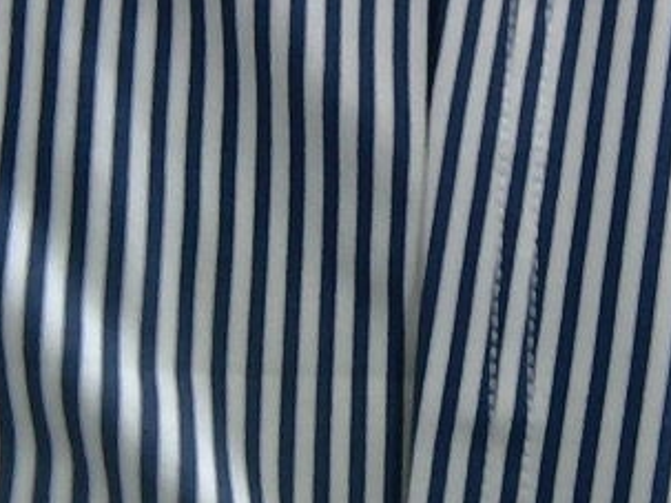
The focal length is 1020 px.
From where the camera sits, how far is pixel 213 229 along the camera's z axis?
0.18 m

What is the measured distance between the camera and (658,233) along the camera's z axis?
172 mm

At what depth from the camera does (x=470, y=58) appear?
181mm

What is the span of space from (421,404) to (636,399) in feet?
0.12

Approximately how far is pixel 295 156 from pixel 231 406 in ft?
0.15

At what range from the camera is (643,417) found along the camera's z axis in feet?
0.56

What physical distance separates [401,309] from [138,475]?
53mm

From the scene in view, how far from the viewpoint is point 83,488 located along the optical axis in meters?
0.17

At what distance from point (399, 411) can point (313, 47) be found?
6.6 centimetres

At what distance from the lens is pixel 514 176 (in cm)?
17.9

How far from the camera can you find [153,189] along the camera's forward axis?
18.1 cm

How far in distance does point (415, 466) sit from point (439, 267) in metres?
0.04

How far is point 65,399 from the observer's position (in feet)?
0.57

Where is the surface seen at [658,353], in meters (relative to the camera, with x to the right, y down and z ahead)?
(0.055, 0.017, 0.171)

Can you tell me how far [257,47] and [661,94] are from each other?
0.07 metres

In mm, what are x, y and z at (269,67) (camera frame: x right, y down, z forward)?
(-12, -32, 182)

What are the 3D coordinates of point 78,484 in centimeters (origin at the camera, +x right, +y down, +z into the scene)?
(-4.3, 3.9, 17.5)

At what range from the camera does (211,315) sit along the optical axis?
7.12 inches
